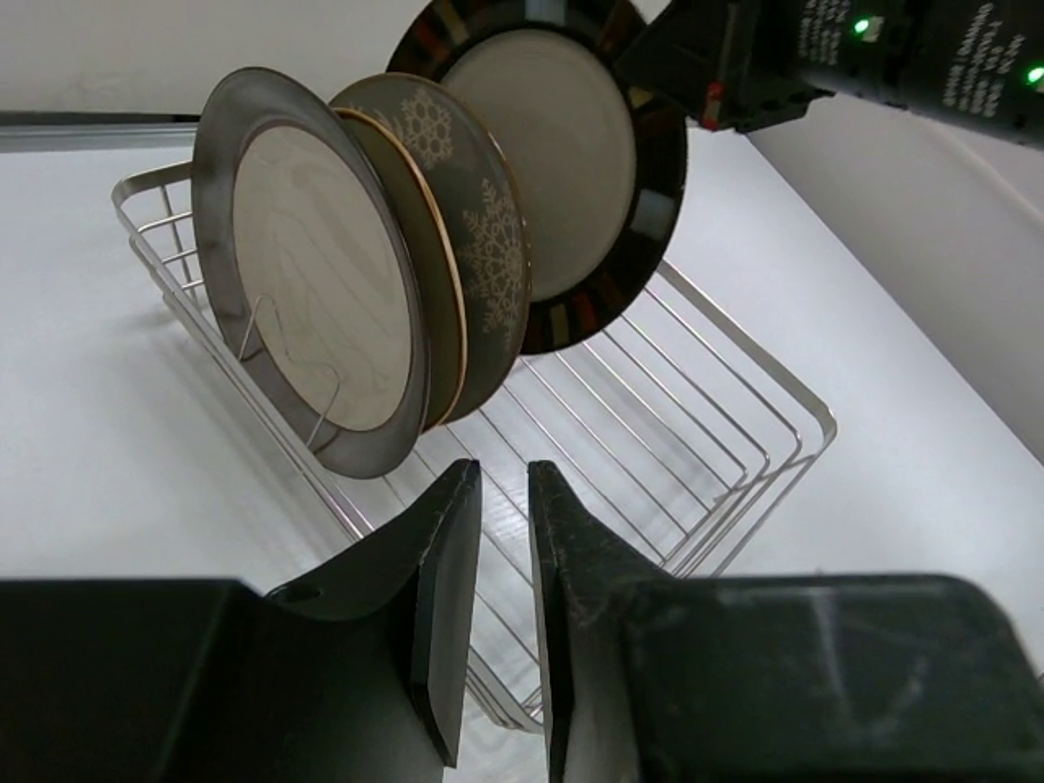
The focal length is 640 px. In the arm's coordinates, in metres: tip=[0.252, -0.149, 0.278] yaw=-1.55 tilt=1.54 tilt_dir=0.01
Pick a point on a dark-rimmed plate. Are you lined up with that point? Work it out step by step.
Dark-rimmed plate: at (310, 281)
Spot straight below the gripper: (383, 707)
Gap right in the picture ≈ -0.077 m
Gap up in the picture ≈ 0.188 m
Picture right, in the arm's axes = (cos(yaw), sin(yaw)) = (cos(-1.55), sin(-1.55)) = (0.021, -1.000)
Picture up, in the arm's axes = (-sin(yaw), cos(yaw)) = (1.000, 0.021)
Move = gap right × picture right + gap up × picture up = -0.077 × (0.021, -1.000) + 0.188 × (1.000, 0.021) = (0.186, 0.081) m
Goal = tip + move = (0.252, -0.149) + (0.186, 0.081) = (0.438, -0.068) m
Length of the move = √(0.186² + 0.081²) = 0.203 m
Lined up (within 0.02 m)? 0.203 ≥ 0.02, so no
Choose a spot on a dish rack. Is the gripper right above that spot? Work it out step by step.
Dish rack: at (679, 431)
Spot straight below the gripper: (383, 707)
Gap right in the picture ≈ 0.217 m
Gap up in the picture ≈ 0.224 m
Picture right, in the arm's axes = (cos(yaw), sin(yaw)) = (cos(-1.55), sin(-1.55)) = (0.021, -1.000)
Picture up, in the arm's axes = (-sin(yaw), cos(yaw)) = (1.000, 0.021)
Move = gap right × picture right + gap up × picture up = 0.217 × (0.021, -1.000) + 0.224 × (1.000, 0.021) = (0.229, -0.212) m
Goal = tip + move = (0.252, -0.149) + (0.229, -0.212) = (0.481, -0.361) m
Length of the move = √(0.229² + (-0.212)²) = 0.312 m
Lined up (within 0.02 m)? 0.312 ≥ 0.02, so no
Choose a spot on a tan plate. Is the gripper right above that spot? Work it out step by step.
Tan plate: at (408, 188)
Spot straight below the gripper: (383, 707)
Gap right in the picture ≈ -0.033 m, ignoring height (the point only appears right of the landing spot because of the viewpoint)
Gap up in the picture ≈ 0.189 m
Picture right, in the arm's axes = (cos(yaw), sin(yaw)) = (cos(-1.55), sin(-1.55)) = (0.021, -1.000)
Picture up, in the arm's axes = (-sin(yaw), cos(yaw)) = (1.000, 0.021)
Move = gap right × picture right + gap up × picture up = -0.033 × (0.021, -1.000) + 0.189 × (1.000, 0.021) = (0.188, 0.037) m
Goal = tip + move = (0.252, -0.149) + (0.188, 0.037) = (0.440, -0.112) m
Length of the move = √(0.188² + 0.037²) = 0.192 m
Lined up (within 0.02 m)? 0.192 ≥ 0.02, so no
